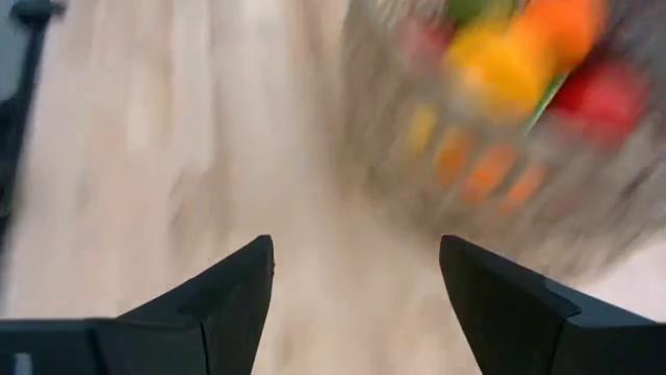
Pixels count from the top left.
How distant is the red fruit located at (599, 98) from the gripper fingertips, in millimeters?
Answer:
326 millimeters
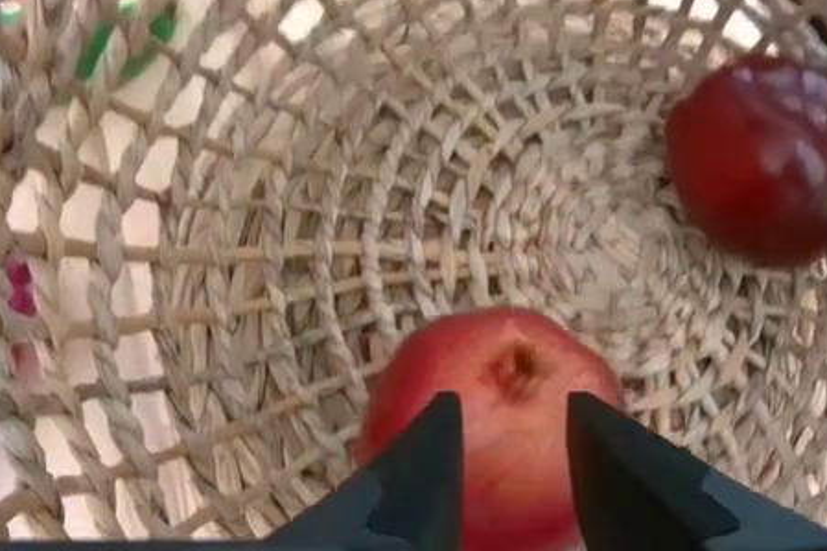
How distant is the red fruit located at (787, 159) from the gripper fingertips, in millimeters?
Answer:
181 millimeters
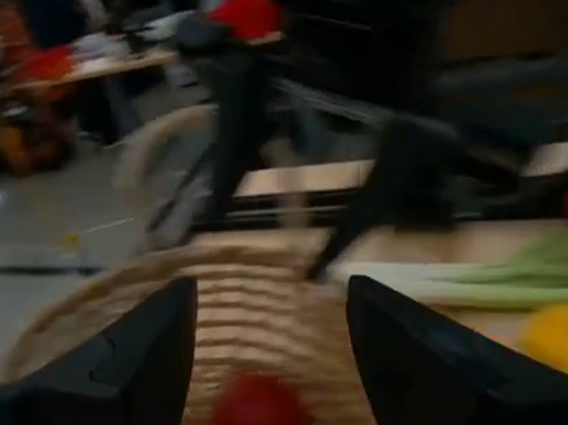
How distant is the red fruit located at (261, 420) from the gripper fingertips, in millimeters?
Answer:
267 millimeters
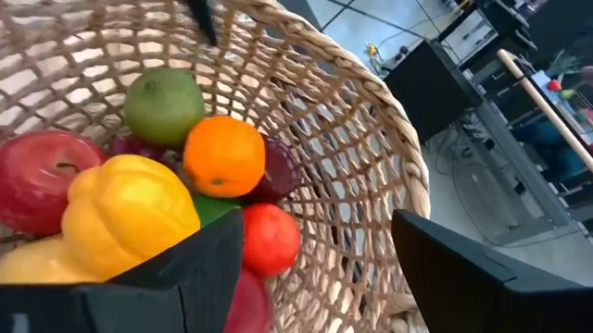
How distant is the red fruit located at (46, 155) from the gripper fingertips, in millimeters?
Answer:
209 millimeters
